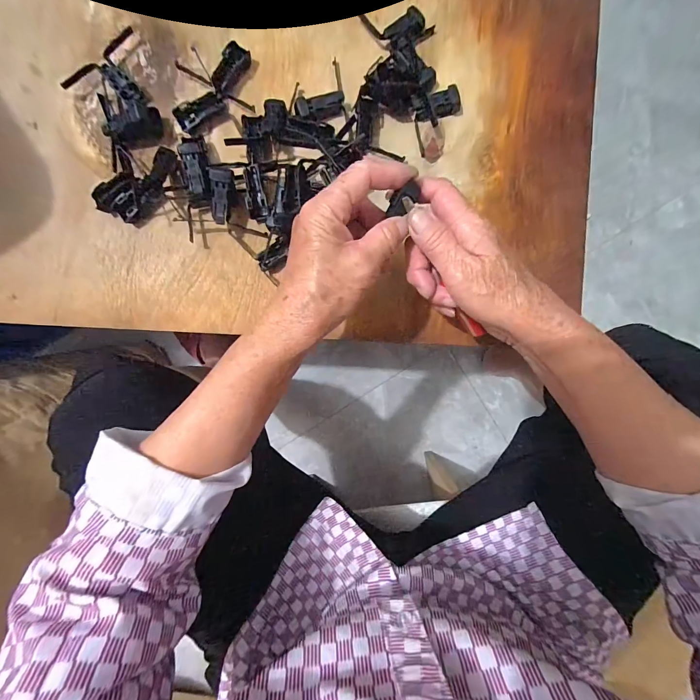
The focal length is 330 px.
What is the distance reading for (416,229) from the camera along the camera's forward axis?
0.228 m

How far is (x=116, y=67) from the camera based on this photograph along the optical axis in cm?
31.3

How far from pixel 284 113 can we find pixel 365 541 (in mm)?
441

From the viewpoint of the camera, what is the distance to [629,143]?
27.03 inches

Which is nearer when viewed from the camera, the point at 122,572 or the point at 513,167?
the point at 122,572

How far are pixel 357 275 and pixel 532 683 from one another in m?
0.253

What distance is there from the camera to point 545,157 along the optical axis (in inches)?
13.09

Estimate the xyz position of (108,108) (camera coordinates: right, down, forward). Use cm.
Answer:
(-23.2, -23.2, 31.2)

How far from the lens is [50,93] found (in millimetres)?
319

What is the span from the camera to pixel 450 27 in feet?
1.061

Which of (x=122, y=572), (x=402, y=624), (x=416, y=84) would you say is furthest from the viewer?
(x=416, y=84)

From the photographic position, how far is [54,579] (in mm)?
184

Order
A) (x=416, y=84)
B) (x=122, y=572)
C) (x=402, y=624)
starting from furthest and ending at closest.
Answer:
(x=416, y=84) > (x=402, y=624) > (x=122, y=572)

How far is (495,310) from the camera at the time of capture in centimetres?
21.2

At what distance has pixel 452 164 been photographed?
1.083ft

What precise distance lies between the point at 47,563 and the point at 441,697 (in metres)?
0.229

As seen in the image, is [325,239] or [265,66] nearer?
[325,239]

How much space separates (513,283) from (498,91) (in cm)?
25.4

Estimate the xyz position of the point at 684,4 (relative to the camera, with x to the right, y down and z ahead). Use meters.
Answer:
(0.703, -0.726, 0.684)

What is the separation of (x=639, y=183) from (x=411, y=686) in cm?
95.5

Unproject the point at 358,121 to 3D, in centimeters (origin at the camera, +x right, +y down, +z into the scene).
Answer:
(0.8, -22.2, 31.6)

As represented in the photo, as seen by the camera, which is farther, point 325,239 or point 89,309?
point 89,309

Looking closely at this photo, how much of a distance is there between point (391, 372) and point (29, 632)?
2.018 feet
